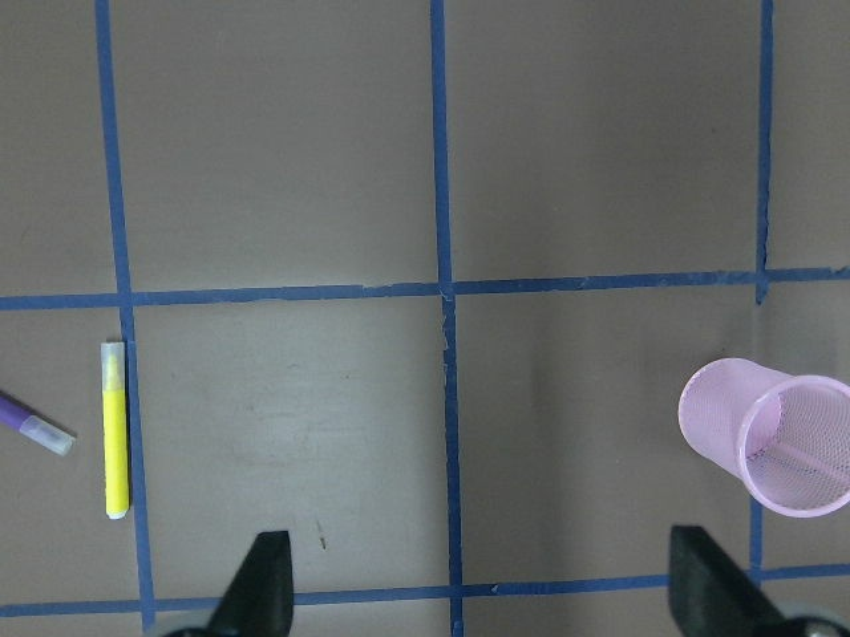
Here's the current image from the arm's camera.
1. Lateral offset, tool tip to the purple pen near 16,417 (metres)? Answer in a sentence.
Lining my fingers up with the purple pen near 16,417 takes a sideways move of 0.320 m left.
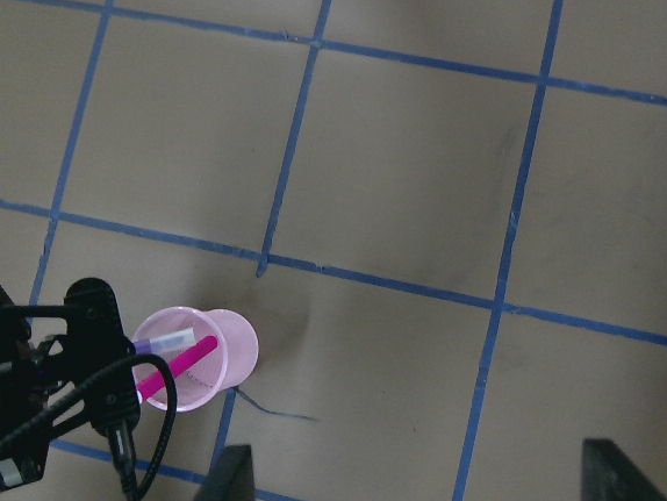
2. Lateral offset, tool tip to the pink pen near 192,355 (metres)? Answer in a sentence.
Lining my fingers up with the pink pen near 192,355 takes a sideways move of 0.178 m left.
